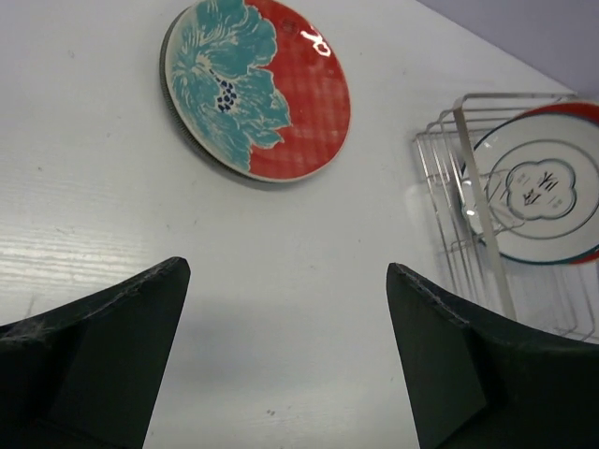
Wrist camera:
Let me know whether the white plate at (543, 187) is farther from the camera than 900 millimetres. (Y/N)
N.
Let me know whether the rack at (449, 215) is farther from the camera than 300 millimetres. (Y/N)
Y.
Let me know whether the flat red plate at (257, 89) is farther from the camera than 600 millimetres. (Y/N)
N.
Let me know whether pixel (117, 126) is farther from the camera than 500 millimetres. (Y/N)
N.
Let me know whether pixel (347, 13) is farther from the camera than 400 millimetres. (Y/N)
Y.
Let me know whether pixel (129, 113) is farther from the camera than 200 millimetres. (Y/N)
Y.
